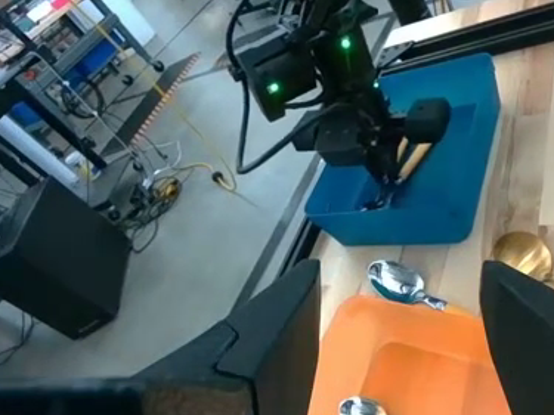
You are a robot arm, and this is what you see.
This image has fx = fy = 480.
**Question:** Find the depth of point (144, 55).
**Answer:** Approx. 5.04 meters.

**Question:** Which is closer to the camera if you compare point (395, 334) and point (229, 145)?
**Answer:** Point (395, 334).

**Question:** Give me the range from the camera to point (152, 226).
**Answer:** Approx. 2.98 meters.

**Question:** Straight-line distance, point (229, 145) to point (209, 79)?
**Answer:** Approx. 1.34 meters.

